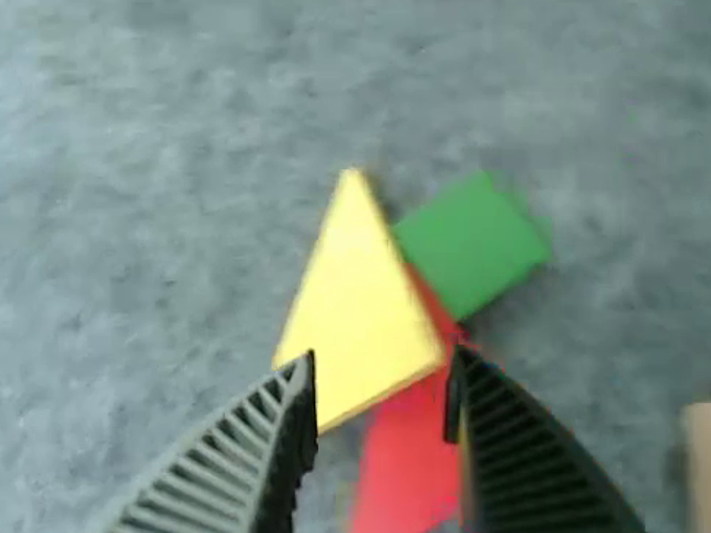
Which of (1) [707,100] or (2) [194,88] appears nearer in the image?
(1) [707,100]

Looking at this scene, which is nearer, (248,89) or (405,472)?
(405,472)

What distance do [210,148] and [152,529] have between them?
16.1cm

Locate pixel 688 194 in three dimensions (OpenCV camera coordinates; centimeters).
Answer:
(10.0, -2.1, 19.4)

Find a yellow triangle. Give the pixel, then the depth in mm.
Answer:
(356, 303), 189 mm

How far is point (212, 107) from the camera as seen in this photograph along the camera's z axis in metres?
0.228

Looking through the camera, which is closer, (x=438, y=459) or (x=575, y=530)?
(x=575, y=530)

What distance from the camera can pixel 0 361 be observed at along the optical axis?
0.222m

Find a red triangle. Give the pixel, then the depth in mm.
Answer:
(403, 469), 183 mm

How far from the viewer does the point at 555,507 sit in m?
0.086

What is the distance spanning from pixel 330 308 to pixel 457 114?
0.249 feet

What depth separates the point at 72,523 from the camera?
20.6 cm

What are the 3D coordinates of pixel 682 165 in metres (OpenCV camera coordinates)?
(0.099, -0.030, 0.196)

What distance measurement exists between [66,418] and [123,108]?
0.346 feet

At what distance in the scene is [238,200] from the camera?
0.718ft

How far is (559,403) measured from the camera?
0.619 feet

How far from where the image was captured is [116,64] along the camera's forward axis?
0.239m

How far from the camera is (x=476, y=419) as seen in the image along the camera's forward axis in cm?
10.8

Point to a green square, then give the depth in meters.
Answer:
[472, 243], 0.191 meters

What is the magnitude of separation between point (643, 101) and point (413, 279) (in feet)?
0.303
